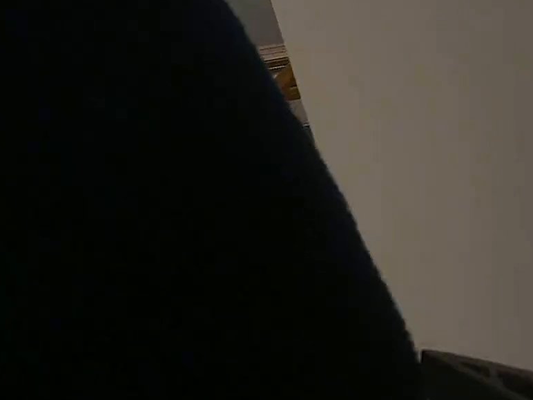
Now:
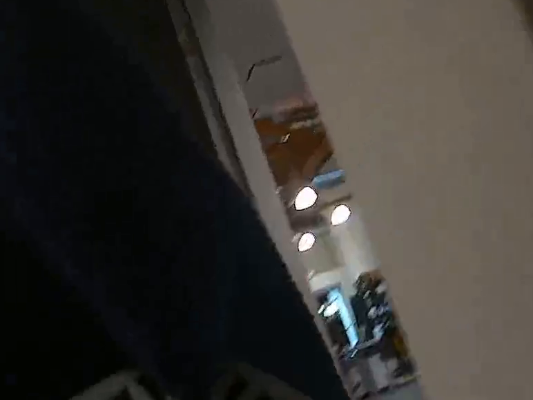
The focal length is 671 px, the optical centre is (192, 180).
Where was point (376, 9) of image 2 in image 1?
out of view
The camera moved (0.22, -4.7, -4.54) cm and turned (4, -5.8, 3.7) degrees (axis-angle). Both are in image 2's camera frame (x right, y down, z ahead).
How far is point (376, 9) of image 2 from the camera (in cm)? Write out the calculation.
Same point in image 1: out of view, so can't triangulate
Depth ≈ 39.3 cm
